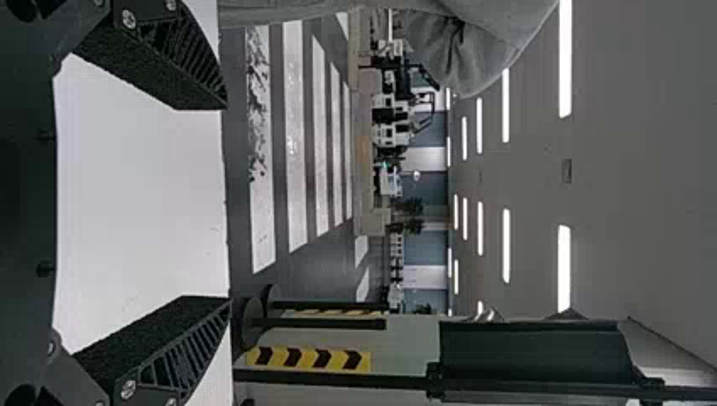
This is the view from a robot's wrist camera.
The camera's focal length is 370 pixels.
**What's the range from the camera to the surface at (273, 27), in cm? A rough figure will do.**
About 285 centimeters

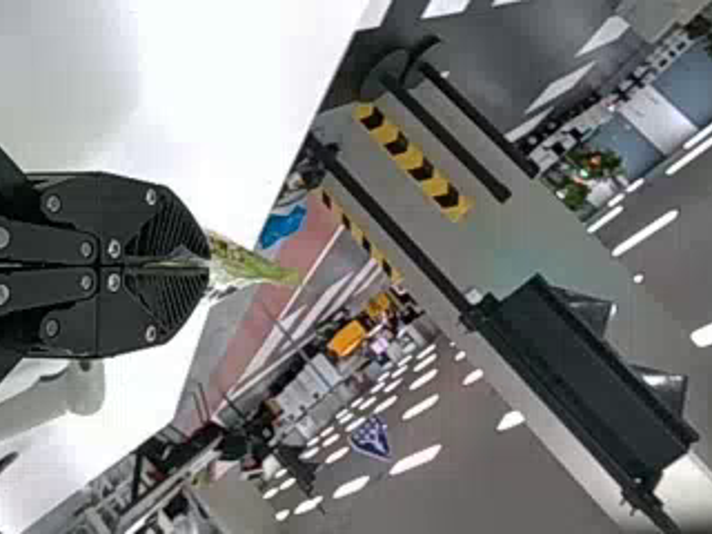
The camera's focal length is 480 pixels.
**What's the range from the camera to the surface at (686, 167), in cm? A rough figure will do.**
About 998 centimeters

